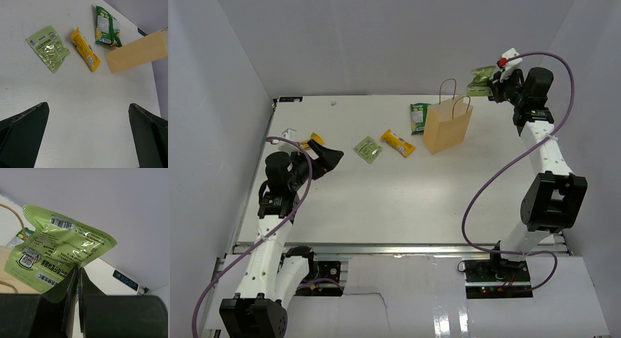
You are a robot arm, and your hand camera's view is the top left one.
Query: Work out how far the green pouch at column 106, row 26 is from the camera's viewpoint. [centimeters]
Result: 55.8 cm.
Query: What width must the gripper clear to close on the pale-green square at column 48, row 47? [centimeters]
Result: 10.1 cm.
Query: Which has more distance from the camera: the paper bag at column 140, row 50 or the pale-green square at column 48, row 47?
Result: The paper bag.
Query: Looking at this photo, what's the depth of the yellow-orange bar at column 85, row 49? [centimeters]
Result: 46.2 cm.
